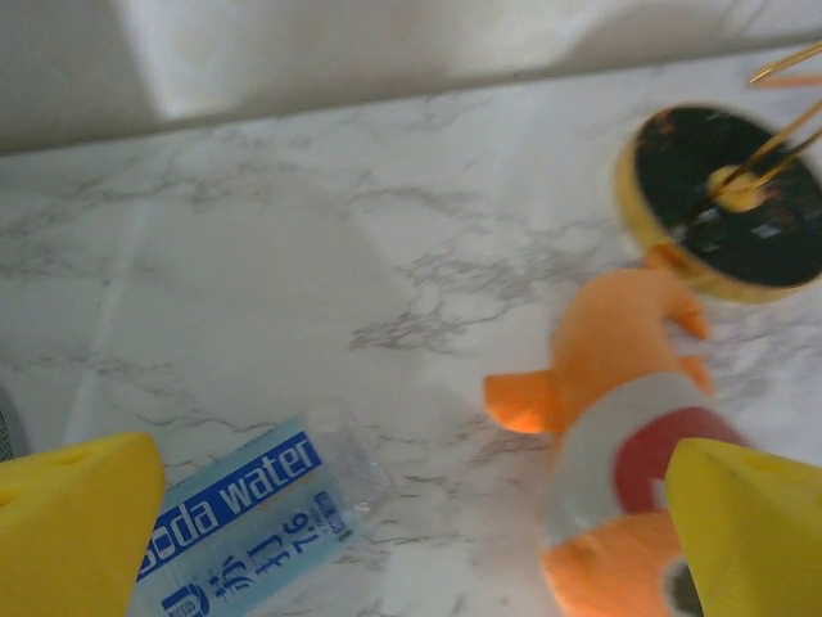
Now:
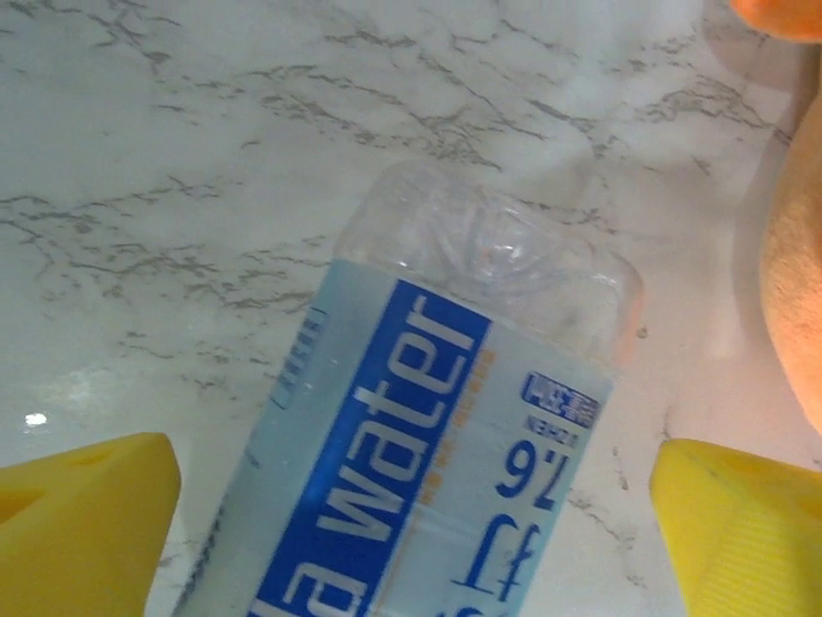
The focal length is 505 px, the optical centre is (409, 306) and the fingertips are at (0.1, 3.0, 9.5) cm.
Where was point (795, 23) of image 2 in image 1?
[517, 424]
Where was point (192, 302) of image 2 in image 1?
out of view
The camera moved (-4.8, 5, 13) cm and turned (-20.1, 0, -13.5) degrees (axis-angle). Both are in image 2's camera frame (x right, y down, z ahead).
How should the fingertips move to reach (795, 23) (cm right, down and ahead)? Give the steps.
Same point in image 1: (517, 424)
Lens distortion: small
With the camera's turn undone = (517, 424) rotated by (20.1, 0, 13.5) degrees = (505, 267)
Disparity in x = 505 - 795 = -290 px
Pixels from centre = 505 - 409 = 96 px
Depth = (focal length * move right - pixels from centre * move ahead) / disparity = (505 * (-4.8) - 96 * 13) / (-290) = (-2424 - 1248) / (-290) = -3672 / (-290) = 12.7 cm
Right of the camera = (x - centre x) * depth / focal length = (795 - 409) * 12.7 / 505 = 9.7 cm
Down from the camera = (y - centre y) * depth / focal length = (23 - 306) * 12.7 / 505 = -7.1 cm
Offset = (right, down, depth) - fingertips = (9.7, -7.1, 12.7) - (0.1, 3.0, 9.5) = (9.6, -10.1, 3.2) cm
Between the fingers? no
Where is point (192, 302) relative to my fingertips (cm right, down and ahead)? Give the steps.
Same point in image 1: out of view, so can't triangulate
Depth by eye ≈ 12.4 cm
Right of the camera = (x - centre x) * depth / focal length = (192 - 409) * 12.4 / 505 = -5.3 cm
Down from the camera = (y - centre y) * depth / focal length = (302 - 306) * 12.4 / 505 = -0.1 cm
Offset = (right, down, depth) - fingertips = (-5.3, -0.1, 12.4) - (0.1, 3.0, 9.5) = (-5.4, -3.1, 2.9) cm
Between the fingers? no
